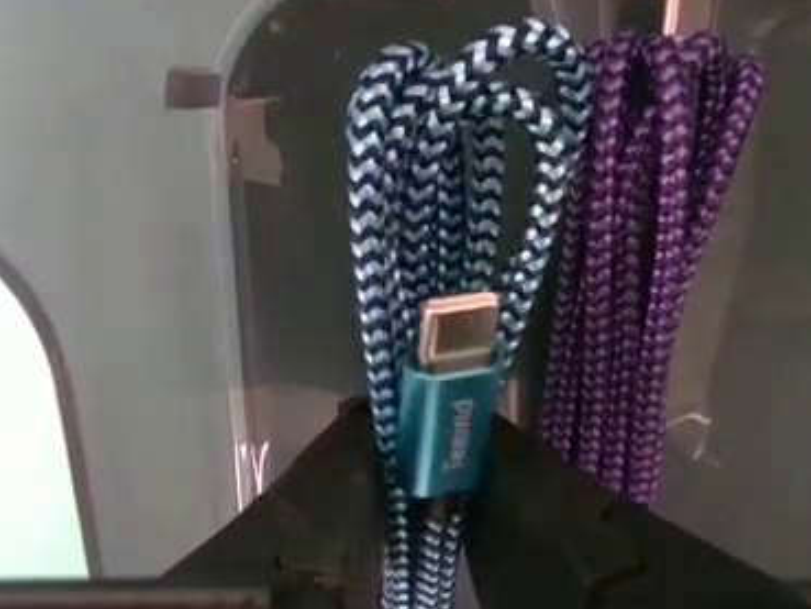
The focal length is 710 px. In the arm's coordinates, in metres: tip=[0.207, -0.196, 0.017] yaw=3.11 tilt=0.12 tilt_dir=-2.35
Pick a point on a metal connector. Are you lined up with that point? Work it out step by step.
Metal connector: pixel (453, 335)
Where the gripper would land: (422, 431)
Offset right in the picture: about 0.000 m
Offset up in the picture: about 0.022 m
Picture right, in the arm's axes = (cos(yaw), sin(yaw)) = (cos(3.11), sin(3.11)) = (-1.000, 0.032)
Picture up, in the arm's axes = (-sin(yaw), cos(yaw)) = (-0.032, -1.000)
Move = offset right * picture right + offset up * picture up = 0.000 * (-1.000, 0.032) + 0.022 * (-0.032, -1.000) = (-0.001, -0.022) m
Goal = tip + move = (0.207, -0.196) + (-0.001, -0.022) = (0.206, -0.218) m
Length of the move = sqrt((-0.001)^2 + (-0.022)^2) = 0.022 m
Lined up (within 0.02 m)? 0.022 >= 0.02, so no
